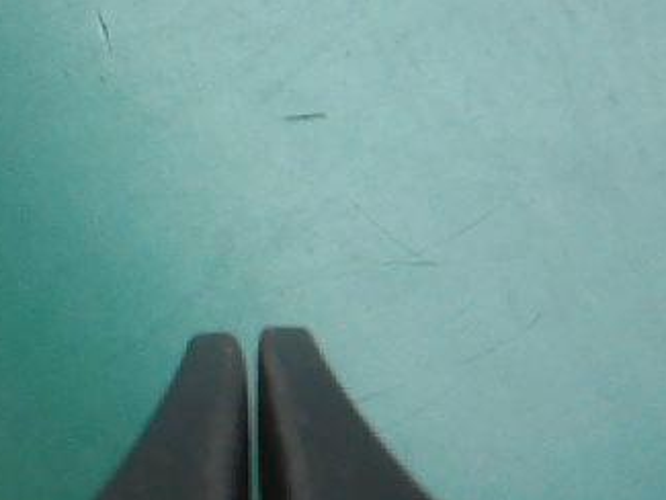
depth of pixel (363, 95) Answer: about 22.0 cm
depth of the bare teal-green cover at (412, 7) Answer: about 22.3 cm
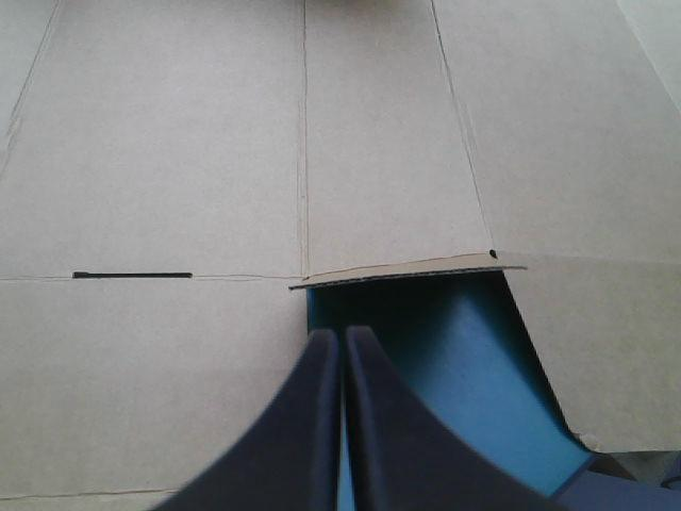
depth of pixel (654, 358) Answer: about 28.6 cm
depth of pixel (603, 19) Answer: about 44.5 cm
